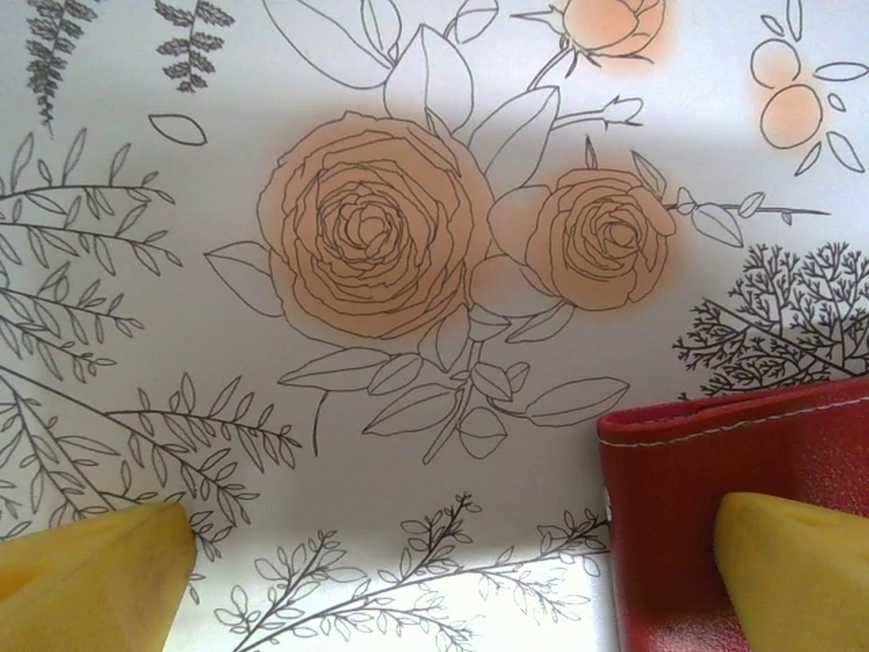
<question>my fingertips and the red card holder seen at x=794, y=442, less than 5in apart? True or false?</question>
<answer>true</answer>
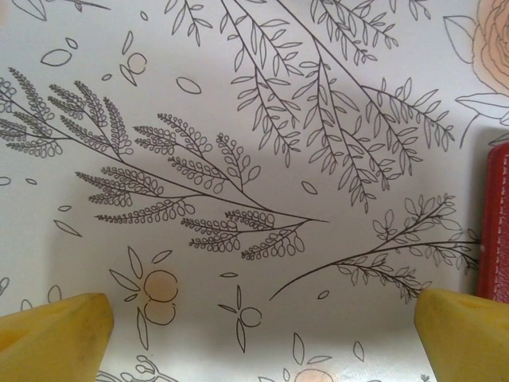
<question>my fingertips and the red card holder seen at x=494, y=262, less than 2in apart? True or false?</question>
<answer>false</answer>
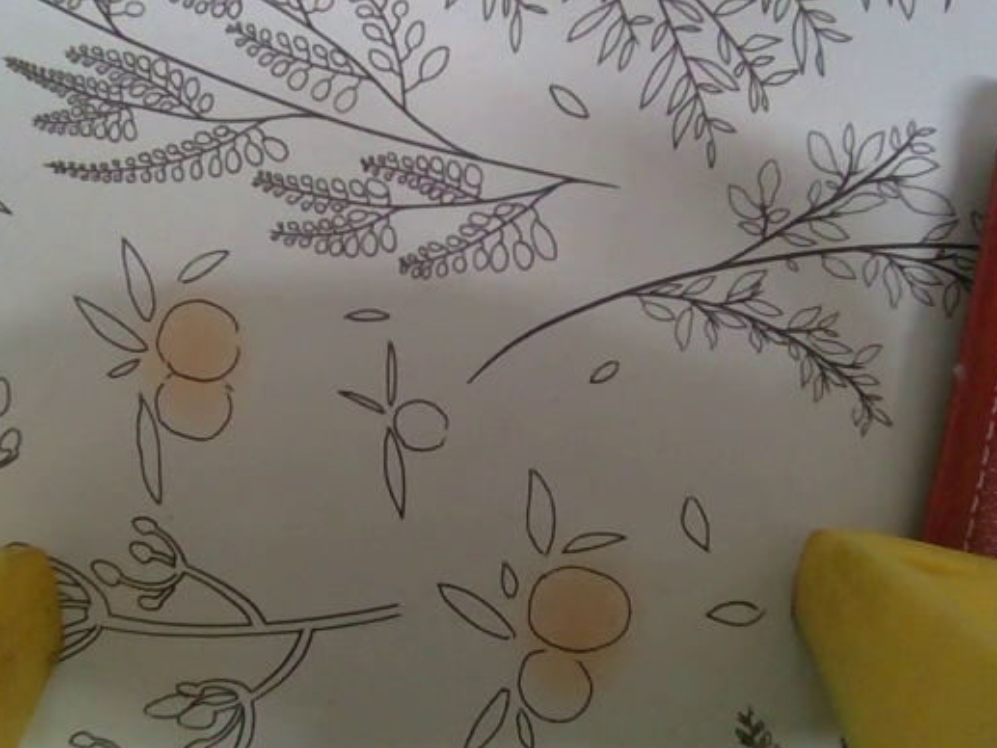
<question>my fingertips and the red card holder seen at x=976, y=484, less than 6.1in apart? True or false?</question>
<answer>true</answer>
